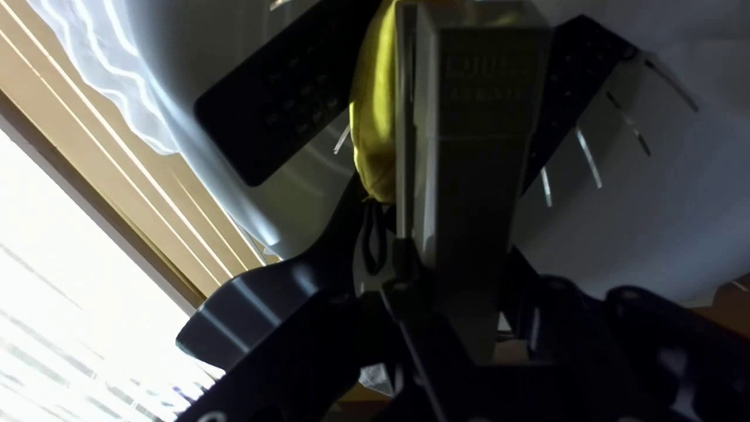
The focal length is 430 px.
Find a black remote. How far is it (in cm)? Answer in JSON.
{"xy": [279, 97], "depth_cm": 17.1}
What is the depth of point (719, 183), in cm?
18.4
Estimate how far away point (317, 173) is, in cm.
23.2
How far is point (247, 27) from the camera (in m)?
0.182
